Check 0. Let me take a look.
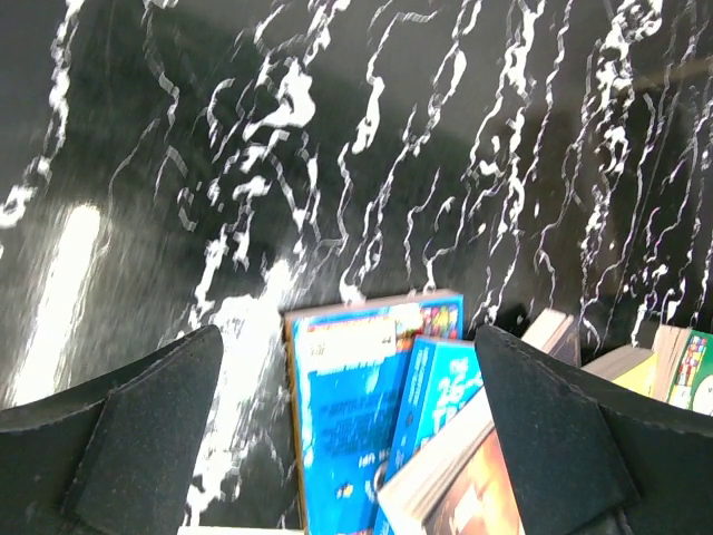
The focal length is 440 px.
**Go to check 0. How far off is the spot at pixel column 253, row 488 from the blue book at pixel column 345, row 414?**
8.4 centimetres

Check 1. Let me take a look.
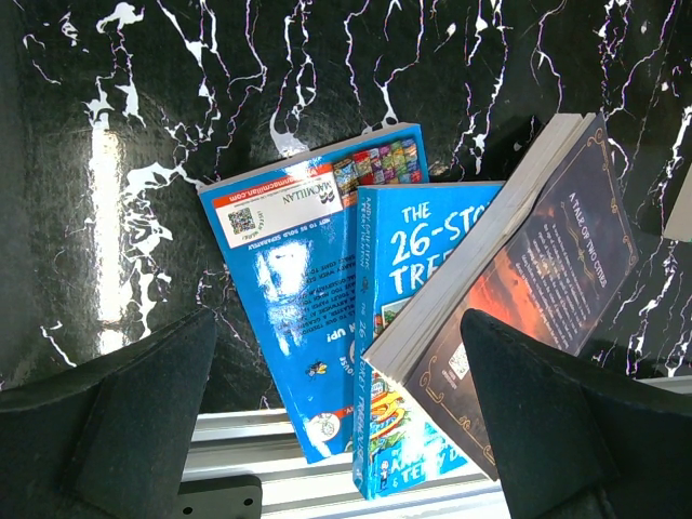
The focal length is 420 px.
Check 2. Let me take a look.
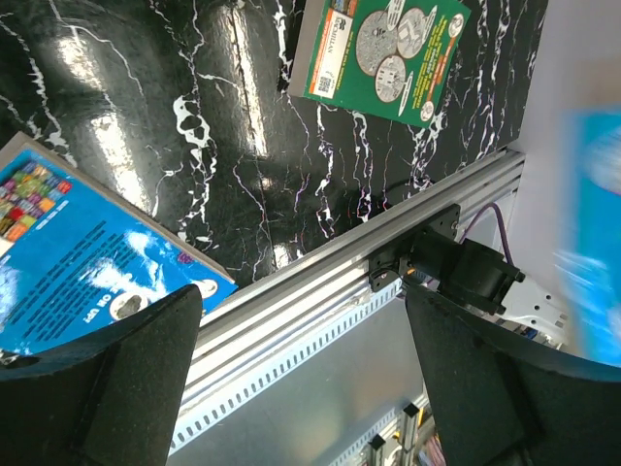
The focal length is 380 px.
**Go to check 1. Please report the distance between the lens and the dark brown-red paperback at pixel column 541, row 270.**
26.1 centimetres

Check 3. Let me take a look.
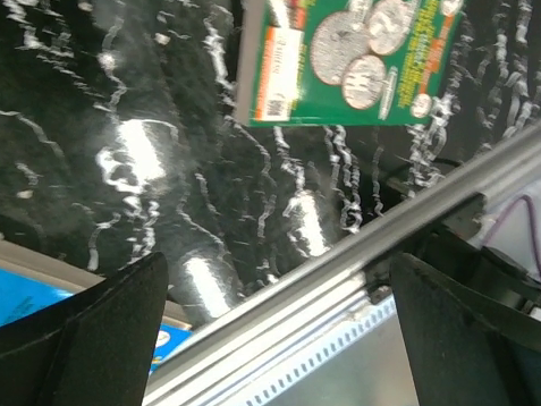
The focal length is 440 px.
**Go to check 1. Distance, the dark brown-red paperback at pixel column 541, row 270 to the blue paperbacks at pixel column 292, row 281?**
15.3 centimetres

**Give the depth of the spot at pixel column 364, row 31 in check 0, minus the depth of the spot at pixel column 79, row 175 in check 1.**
7.7 centimetres

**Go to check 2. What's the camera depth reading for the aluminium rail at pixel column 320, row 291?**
48.7 centimetres

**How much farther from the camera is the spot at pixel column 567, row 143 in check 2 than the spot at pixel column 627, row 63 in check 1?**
33.5 centimetres

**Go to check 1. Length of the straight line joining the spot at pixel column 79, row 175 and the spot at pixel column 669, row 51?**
40.6 centimetres

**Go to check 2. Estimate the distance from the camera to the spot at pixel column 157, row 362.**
10.0 centimetres

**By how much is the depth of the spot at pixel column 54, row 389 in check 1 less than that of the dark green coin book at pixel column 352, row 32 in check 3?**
25.8 centimetres

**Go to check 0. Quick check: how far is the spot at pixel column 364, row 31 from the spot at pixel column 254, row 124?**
10.2 centimetres

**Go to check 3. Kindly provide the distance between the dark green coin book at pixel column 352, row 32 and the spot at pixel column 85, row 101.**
19.9 centimetres

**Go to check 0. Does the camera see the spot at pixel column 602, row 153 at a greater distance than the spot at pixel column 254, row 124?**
yes

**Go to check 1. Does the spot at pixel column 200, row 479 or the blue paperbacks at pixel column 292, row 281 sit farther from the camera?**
the spot at pixel column 200, row 479

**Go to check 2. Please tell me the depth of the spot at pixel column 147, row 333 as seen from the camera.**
9.4 centimetres

